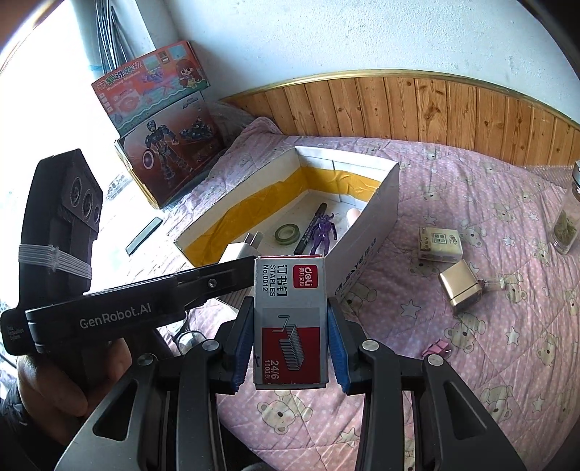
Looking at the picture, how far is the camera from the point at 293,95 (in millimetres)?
668

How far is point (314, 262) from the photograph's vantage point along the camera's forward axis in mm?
120

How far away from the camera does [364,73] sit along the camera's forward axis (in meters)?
0.481

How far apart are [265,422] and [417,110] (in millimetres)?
777

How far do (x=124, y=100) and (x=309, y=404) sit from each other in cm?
102.1

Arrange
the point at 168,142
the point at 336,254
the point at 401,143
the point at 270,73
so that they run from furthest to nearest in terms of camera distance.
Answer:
1. the point at 168,142
2. the point at 270,73
3. the point at 401,143
4. the point at 336,254

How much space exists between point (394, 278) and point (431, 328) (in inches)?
3.78

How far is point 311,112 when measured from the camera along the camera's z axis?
2.272ft

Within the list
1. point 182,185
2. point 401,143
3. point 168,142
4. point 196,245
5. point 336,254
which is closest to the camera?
point 336,254

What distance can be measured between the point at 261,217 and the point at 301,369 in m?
0.367

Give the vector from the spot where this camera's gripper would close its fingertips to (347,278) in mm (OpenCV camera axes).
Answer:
(74, 6, 152)

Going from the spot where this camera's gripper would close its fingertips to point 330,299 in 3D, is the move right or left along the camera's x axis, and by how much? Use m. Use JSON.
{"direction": "right", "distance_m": 0.021}

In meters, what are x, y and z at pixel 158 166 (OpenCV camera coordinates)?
(-0.502, -0.304, 0.705)

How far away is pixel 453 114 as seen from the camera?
16.24 inches

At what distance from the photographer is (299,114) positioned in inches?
28.51

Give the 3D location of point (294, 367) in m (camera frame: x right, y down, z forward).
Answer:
(0.002, 0.060, 0.098)

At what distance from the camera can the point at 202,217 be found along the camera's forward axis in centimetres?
34.7

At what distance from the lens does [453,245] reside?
0.278 m

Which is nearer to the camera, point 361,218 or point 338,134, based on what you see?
point 361,218

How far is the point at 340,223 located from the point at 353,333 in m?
0.343

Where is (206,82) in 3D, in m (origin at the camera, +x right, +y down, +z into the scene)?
(-0.386, -0.761, 0.777)

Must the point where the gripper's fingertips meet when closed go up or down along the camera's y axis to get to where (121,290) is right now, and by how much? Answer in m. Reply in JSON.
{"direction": "up", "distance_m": 0.020}

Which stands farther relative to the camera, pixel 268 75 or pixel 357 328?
pixel 268 75

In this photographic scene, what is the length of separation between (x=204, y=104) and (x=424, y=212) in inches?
37.42

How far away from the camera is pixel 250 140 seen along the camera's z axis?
810mm

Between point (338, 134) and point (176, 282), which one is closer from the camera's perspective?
point (176, 282)

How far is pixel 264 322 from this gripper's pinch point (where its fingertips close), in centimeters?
2.6
